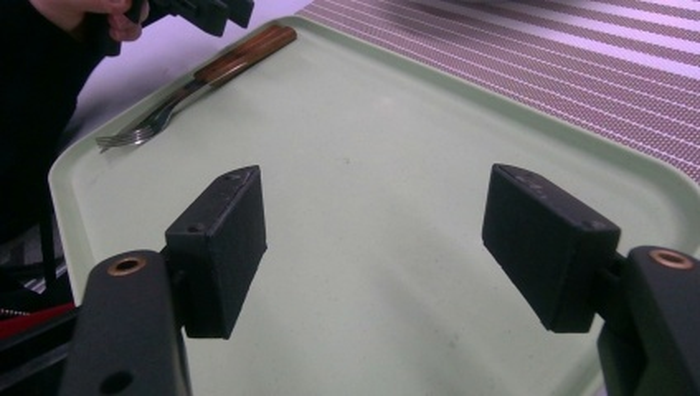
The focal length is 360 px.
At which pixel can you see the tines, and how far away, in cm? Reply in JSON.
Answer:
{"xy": [124, 139], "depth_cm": 31.3}

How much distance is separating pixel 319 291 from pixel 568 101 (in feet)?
0.62

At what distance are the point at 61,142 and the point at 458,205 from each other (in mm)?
383

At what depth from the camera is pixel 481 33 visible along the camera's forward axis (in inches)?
11.32

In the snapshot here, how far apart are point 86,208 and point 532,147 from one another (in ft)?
1.02

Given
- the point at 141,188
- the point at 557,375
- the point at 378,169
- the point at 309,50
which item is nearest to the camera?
the point at 557,375

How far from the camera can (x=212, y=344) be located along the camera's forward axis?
0.18 metres

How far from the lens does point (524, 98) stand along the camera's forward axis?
23.3 cm

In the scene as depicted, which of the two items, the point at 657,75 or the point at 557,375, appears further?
the point at 657,75

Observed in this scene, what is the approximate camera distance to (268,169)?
248 mm

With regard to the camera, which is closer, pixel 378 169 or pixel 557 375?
pixel 557 375

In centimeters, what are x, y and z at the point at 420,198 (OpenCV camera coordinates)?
(4.0, 0.1, 20.2)

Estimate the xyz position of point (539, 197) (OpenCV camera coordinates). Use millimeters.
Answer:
(45, 0, 84)

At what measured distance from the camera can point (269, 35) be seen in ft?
1.16

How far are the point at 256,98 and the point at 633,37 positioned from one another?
0.28 metres

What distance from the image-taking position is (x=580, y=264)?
74 mm

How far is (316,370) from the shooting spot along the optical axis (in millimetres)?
159

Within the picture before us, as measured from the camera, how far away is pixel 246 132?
10.99 inches
